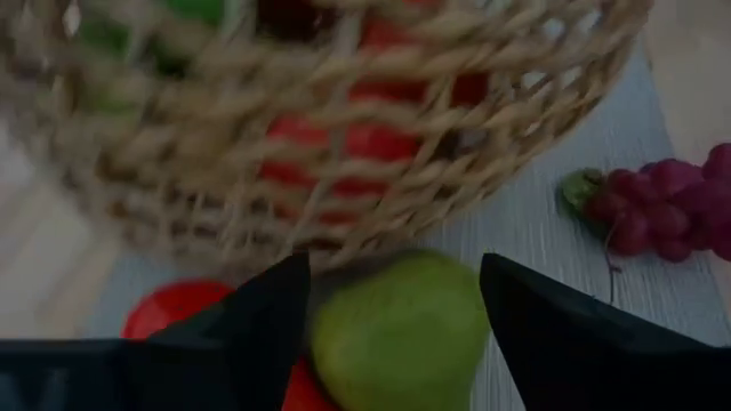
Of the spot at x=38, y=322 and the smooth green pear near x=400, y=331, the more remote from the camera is the spot at x=38, y=322.
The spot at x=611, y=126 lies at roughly 29 cm from the camera.
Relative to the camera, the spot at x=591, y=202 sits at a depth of 23 cm.
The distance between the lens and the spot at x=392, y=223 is 15 cm.
